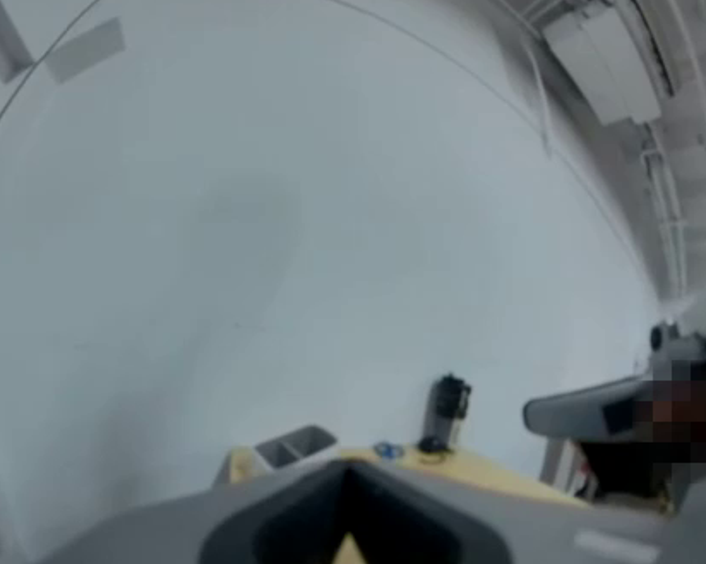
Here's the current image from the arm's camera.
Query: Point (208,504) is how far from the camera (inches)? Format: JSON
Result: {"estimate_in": 1.7}
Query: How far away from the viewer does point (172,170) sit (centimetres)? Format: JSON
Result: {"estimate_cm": 44.4}
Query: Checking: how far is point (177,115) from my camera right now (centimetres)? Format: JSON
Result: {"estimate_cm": 45.9}
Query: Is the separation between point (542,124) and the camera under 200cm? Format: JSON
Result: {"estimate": true}
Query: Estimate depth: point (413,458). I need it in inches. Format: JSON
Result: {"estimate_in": 19.4}
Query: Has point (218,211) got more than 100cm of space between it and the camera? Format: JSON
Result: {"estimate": false}
